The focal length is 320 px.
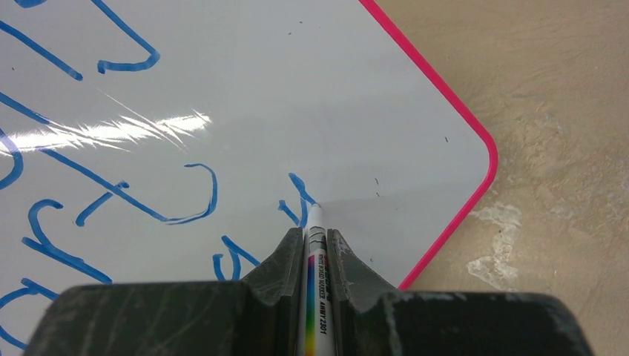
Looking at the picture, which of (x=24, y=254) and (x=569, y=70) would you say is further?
(x=569, y=70)

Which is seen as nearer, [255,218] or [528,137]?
[255,218]

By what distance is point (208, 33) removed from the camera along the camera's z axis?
15.0cm

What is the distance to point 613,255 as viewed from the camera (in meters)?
0.20

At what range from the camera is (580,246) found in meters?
0.20

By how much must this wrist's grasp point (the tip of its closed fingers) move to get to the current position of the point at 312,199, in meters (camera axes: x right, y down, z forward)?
(-0.002, -0.017, 0.032)

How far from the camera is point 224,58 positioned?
0.505 feet

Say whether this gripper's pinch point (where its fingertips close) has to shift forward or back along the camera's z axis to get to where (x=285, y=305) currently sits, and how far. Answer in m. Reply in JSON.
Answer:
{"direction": "back", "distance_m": 0.080}

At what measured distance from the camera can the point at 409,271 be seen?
206 millimetres

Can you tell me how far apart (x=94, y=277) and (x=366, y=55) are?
0.589 ft

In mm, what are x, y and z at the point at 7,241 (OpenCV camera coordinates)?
(-147, 28, 149)

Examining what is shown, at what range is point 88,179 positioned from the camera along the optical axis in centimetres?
15.6

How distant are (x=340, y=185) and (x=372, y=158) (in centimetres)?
2.3

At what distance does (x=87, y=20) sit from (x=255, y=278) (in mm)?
140

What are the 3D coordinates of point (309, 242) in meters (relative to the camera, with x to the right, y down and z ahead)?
(-0.004, 0.024, 0.128)

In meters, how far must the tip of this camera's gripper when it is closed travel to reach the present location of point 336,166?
0.05

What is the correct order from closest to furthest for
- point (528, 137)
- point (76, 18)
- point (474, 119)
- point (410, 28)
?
1. point (76, 18)
2. point (474, 119)
3. point (528, 137)
4. point (410, 28)

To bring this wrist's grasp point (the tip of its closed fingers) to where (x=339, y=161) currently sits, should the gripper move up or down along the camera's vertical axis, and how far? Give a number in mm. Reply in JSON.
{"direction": "up", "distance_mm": 38}

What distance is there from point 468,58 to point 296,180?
18.7 cm

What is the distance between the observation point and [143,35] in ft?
0.48

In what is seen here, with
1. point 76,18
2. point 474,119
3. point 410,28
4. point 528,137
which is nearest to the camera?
point 76,18

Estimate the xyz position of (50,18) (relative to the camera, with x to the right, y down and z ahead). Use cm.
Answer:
(-11.7, -7.1, 13.7)

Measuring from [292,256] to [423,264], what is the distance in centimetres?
13.1

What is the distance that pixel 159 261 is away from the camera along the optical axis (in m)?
0.17

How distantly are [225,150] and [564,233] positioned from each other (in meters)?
0.22

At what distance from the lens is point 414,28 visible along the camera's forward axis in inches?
11.13

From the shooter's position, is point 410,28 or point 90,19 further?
point 410,28
